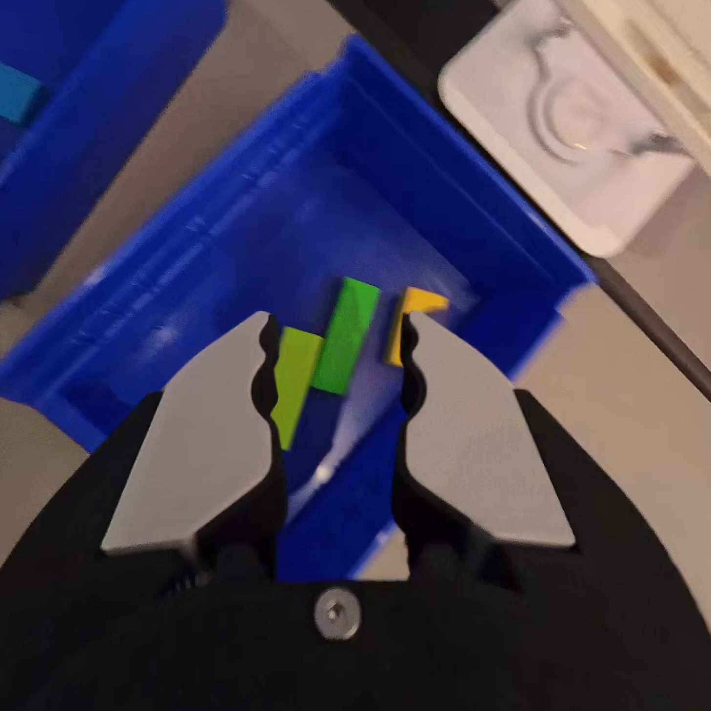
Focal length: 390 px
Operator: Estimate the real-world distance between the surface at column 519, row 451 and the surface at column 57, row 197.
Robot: 29.8 centimeters
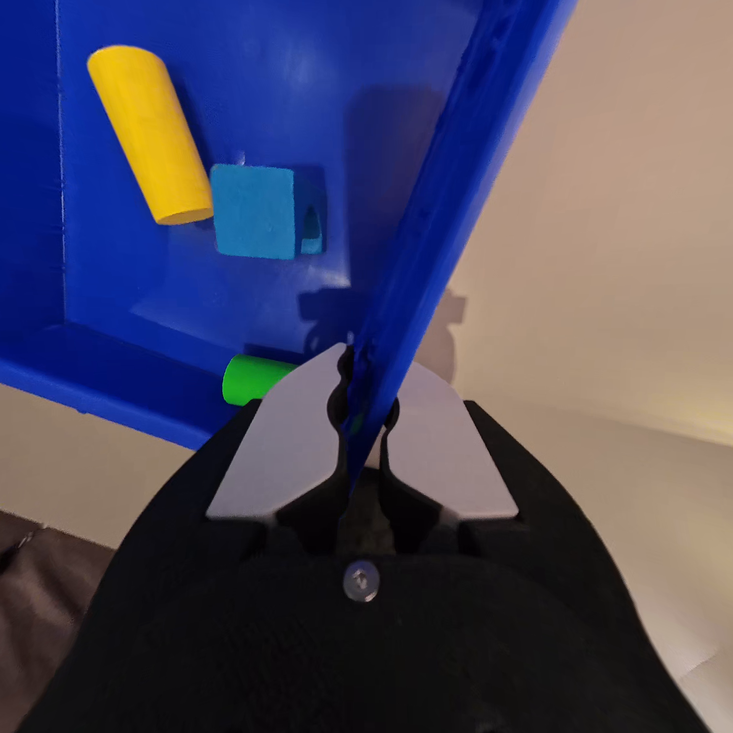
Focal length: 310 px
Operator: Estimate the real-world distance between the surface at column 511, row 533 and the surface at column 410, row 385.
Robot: 5.2 centimeters
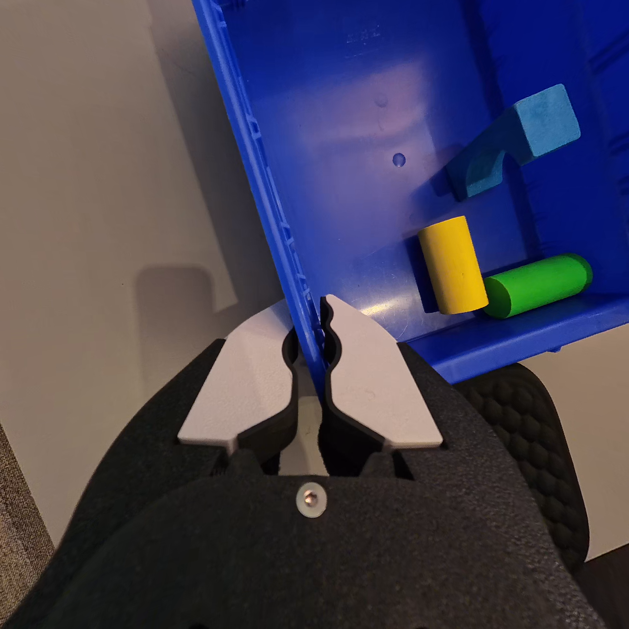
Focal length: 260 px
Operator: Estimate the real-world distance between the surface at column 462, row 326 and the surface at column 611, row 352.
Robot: 13.5 centimeters
